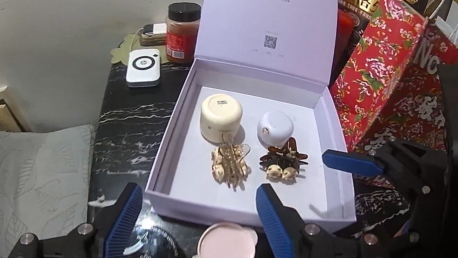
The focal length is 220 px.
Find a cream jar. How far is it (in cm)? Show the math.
Location: (221, 111)
Endpoints: (200, 116), (240, 120)
Size in pixels = sqrt((240 - 200)^2 + (120 - 116)^2) = 40 px
True size: about 4.9 cm
Depth = focal length * true size / size in pixels = 220 * 4.9 / 40 = 26.9 cm
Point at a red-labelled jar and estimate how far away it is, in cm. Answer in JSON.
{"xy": [184, 16], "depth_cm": 32.7}
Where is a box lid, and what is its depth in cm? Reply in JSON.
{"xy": [269, 14], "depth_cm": 28.7}
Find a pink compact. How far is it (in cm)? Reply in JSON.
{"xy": [227, 245], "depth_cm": 19.3}
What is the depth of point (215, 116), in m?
0.255
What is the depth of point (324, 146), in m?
0.282
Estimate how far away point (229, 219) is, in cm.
20.1
